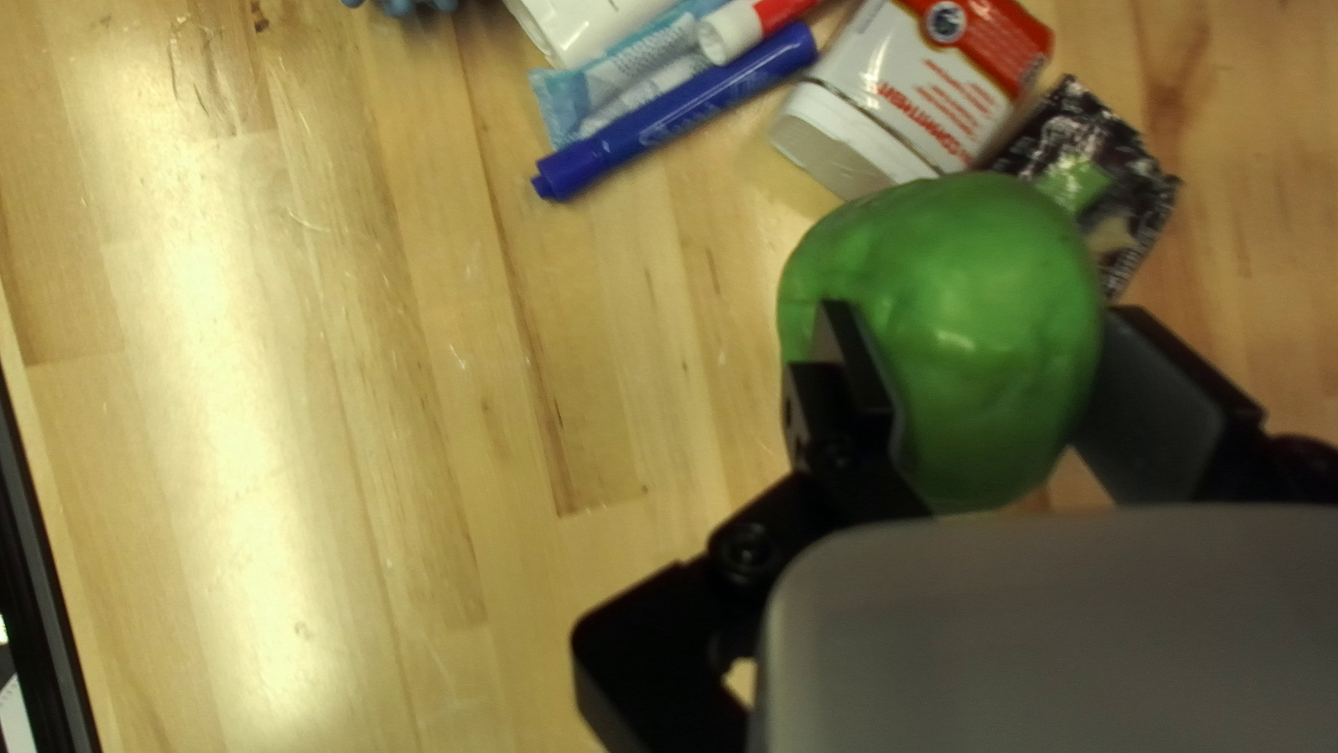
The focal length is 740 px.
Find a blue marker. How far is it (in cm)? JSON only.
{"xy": [732, 82], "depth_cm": 28.0}
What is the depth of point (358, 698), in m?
0.291
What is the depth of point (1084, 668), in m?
0.063
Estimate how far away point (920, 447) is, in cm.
13.7
